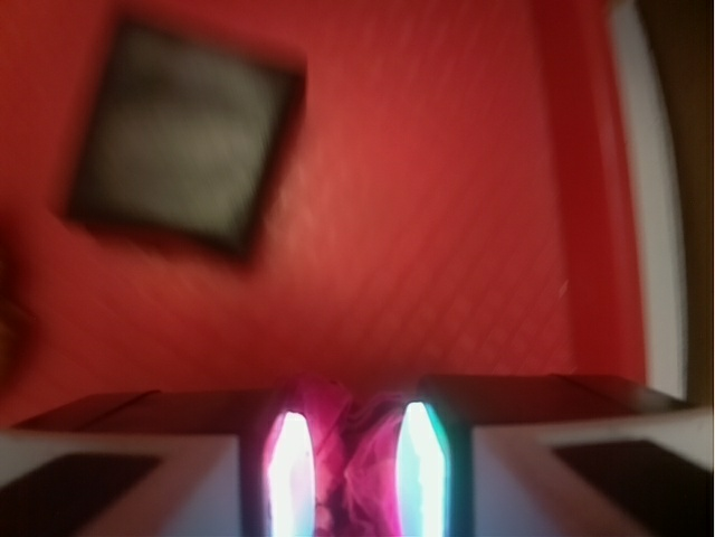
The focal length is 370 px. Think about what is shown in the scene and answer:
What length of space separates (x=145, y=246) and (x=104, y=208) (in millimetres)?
22

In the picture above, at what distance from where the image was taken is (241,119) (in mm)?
75

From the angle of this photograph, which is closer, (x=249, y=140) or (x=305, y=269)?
(x=249, y=140)

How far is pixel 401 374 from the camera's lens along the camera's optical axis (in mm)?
108

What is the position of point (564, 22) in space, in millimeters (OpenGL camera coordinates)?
(68, 76, -103)

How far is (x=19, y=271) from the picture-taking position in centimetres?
8.6

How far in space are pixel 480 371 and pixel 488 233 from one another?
43mm

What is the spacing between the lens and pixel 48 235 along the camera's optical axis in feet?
0.287

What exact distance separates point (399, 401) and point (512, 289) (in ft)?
0.163

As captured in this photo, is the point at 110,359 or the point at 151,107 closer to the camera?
the point at 151,107

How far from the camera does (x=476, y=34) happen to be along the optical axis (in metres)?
0.108

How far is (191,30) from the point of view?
7.2cm

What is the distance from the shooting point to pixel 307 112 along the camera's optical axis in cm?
9.9

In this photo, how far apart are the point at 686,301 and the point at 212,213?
7.04 inches

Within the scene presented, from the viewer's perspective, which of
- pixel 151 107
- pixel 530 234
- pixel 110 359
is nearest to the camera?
pixel 151 107

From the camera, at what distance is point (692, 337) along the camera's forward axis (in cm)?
13.6

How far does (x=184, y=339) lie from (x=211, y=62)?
0.066 meters

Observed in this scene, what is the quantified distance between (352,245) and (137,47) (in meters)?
0.067

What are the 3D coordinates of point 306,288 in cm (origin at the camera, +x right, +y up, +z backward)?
(-0.9, -0.4, -10.2)

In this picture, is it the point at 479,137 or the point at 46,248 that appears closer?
the point at 46,248

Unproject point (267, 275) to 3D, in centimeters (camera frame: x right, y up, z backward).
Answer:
(-1.9, 0.0, -9.9)

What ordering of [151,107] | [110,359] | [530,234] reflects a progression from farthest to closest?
[530,234], [110,359], [151,107]

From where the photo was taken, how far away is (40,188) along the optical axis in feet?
0.284
